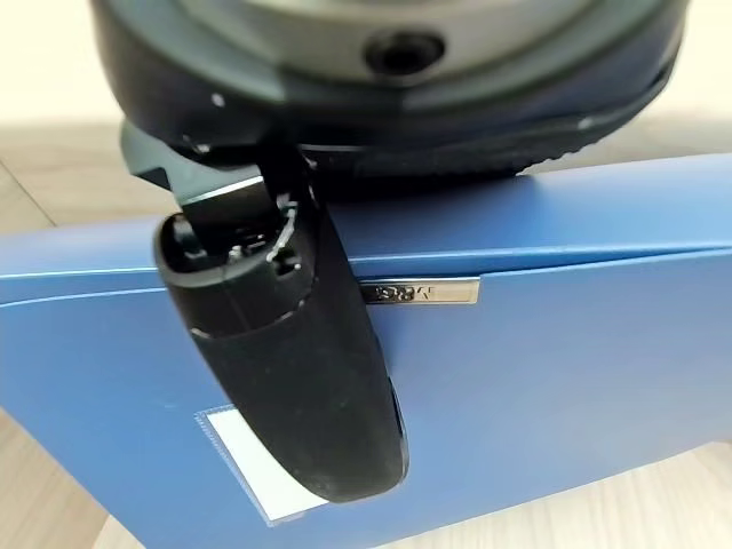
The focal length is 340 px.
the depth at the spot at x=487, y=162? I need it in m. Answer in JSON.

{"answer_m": 0.069}

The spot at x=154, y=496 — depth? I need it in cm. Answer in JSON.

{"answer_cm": 13.4}

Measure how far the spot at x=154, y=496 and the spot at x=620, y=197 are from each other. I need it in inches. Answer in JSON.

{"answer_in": 7.5}

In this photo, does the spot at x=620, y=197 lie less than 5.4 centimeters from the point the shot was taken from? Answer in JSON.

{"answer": false}

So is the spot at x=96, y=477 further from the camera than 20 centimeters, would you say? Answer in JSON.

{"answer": false}

